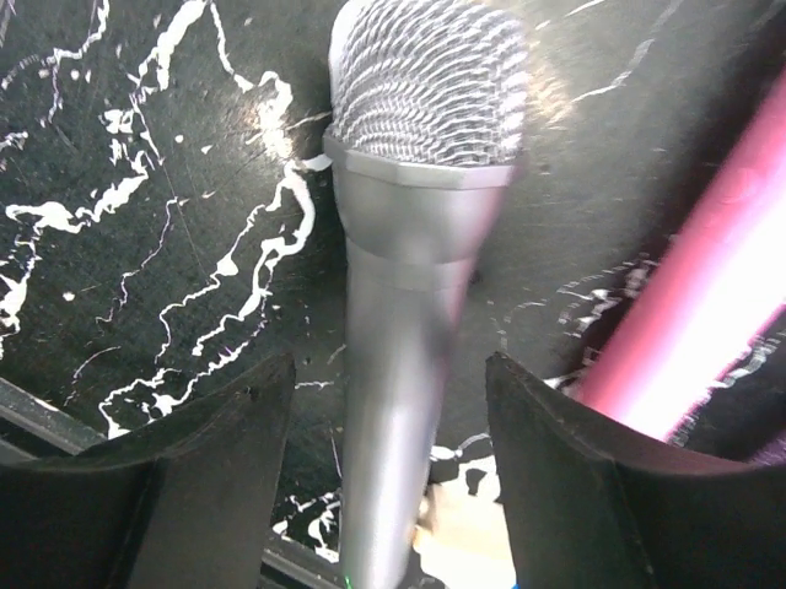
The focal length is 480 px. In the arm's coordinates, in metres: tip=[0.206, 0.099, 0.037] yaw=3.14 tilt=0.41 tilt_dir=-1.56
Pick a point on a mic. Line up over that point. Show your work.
Mic: pixel (424, 135)
Spot straight below the gripper: (388, 363)
Offset right in the picture ≈ 0.008 m
Offset up in the picture ≈ 0.070 m
Picture right, in the arm's axes = (cos(yaw), sin(yaw)) = (cos(3.14), sin(3.14)) = (-1.000, 0.002)
Picture up, in the arm's axes = (-sin(yaw), cos(yaw)) = (-0.002, -1.000)
Move = offset right · picture right + offset up · picture up = 0.008 · (-1.000, 0.002) + 0.070 · (-0.002, -1.000) = (-0.008, -0.070) m
Target = tip + move = (0.206, 0.099) + (-0.008, -0.070) = (0.198, 0.029) m
Distance to move = √((-0.008)² + (-0.070)²) = 0.070 m
Lined up to begin with (within 0.02 m)? 0.070 ≥ 0.02, so no
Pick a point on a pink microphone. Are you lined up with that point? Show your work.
Pink microphone: pixel (716, 291)
Spot straight below the gripper: (388, 363)
Offset right in the picture ≈ 0.095 m
Offset up in the picture ≈ 0.025 m
Picture right, in the arm's axes = (cos(yaw), sin(yaw)) = (cos(3.14), sin(3.14)) = (-1.000, 0.002)
Picture up, in the arm's axes = (-sin(yaw), cos(yaw)) = (-0.002, -1.000)
Move = offset right · picture right + offset up · picture up = 0.095 · (-1.000, 0.002) + 0.025 · (-0.002, -1.000) = (-0.095, -0.025) m
Target = tip + move = (0.206, 0.099) + (-0.095, -0.025) = (0.111, 0.074) m
Distance to move = √((-0.095)² + (-0.025)²) = 0.098 m
Lined up (within 0.02 m)? 0.098 ≥ 0.02, so no
